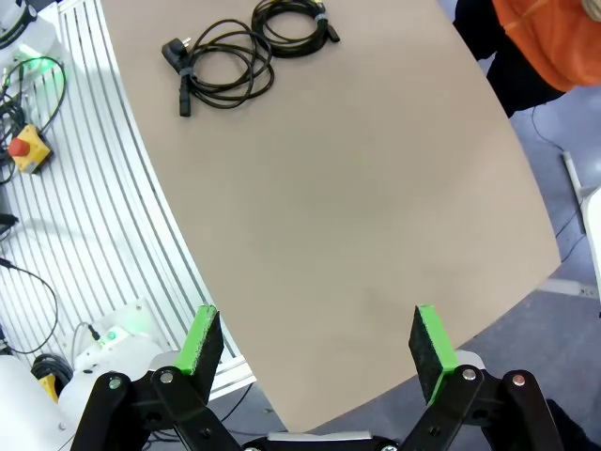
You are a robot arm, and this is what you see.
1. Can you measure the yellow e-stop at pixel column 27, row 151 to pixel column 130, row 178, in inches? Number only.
9.7
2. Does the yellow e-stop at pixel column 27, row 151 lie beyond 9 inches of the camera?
yes
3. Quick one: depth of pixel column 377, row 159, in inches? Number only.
19.8
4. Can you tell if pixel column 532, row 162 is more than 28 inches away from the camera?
yes
